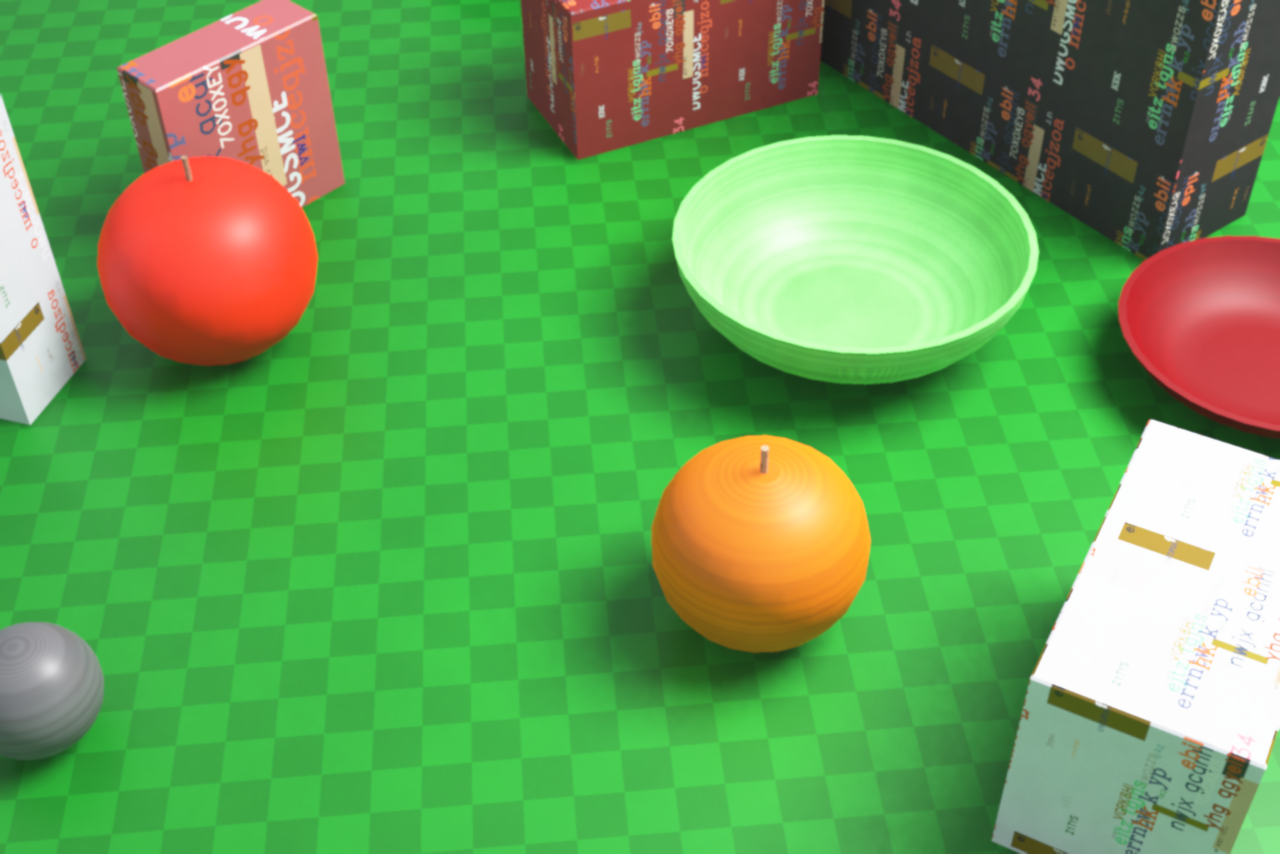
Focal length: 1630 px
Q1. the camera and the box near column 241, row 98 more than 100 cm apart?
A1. nope

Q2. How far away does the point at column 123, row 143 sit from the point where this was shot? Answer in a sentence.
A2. Measured from the camera, the point at column 123, row 143 is 77.7 cm away.

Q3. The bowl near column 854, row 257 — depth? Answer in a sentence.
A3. The distance from the camera to the bowl near column 854, row 257 is 69.7 cm.

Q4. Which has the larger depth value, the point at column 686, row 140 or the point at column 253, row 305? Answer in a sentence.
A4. Between the point at column 686, row 140 and the point at column 253, row 305, the one lying at greater depth is the point at column 686, row 140.

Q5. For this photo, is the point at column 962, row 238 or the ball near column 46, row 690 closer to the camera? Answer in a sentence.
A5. Of the ball near column 46, row 690 and the point at column 962, row 238, the one nearer the lens is the ball near column 46, row 690.

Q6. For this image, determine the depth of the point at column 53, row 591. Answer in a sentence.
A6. Seen from the camera, the point at column 53, row 591 lies at a depth of 57.1 cm.

